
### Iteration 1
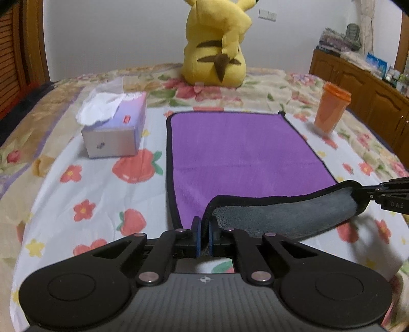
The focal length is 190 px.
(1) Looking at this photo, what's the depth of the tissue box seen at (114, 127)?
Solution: 0.253 metres.
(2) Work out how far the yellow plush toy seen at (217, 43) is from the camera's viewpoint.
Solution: 0.518 metres.

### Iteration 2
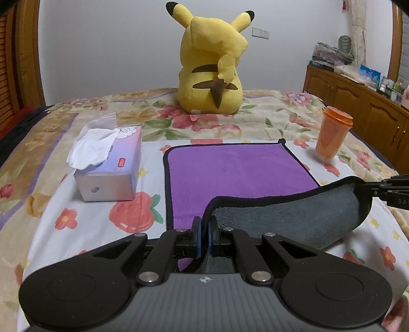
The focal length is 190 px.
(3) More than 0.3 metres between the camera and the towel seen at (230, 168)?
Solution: Yes.
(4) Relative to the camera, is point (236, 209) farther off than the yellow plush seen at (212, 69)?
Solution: No.

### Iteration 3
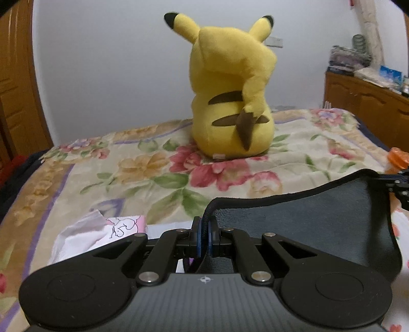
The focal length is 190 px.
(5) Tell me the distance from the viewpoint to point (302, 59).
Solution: 1.270 metres.
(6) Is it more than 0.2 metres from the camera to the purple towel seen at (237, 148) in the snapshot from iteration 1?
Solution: Yes.
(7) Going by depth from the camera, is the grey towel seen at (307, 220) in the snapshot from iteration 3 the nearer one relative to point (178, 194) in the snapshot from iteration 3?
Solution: Yes.
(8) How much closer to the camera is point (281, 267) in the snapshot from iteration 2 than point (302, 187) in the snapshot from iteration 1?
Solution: 0.209 metres.
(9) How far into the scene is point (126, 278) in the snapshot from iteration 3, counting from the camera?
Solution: 0.055 metres.
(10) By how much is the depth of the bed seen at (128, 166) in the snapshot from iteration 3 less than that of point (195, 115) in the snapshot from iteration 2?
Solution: 0.077 metres.
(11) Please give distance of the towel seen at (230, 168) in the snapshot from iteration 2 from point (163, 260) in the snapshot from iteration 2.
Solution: 0.297 metres.
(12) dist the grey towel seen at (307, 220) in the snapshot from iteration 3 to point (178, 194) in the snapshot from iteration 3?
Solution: 0.265 metres.
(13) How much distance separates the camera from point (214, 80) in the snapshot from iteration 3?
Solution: 0.427 metres.
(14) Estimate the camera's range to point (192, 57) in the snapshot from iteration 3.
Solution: 0.414 metres.
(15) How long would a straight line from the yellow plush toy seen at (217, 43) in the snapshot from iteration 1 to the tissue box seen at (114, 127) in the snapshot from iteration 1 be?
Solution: 0.487 metres.
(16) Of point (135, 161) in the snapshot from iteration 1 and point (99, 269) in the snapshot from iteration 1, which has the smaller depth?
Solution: Point (99, 269) in the snapshot from iteration 1.
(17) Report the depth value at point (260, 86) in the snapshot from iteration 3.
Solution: 0.385 metres.
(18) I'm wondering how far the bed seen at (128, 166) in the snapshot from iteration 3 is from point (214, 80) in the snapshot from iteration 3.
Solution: 0.324 metres.
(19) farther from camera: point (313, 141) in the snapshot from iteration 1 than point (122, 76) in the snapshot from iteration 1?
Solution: No.
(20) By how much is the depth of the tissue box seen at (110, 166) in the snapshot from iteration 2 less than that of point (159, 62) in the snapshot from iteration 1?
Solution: 1.101 metres.
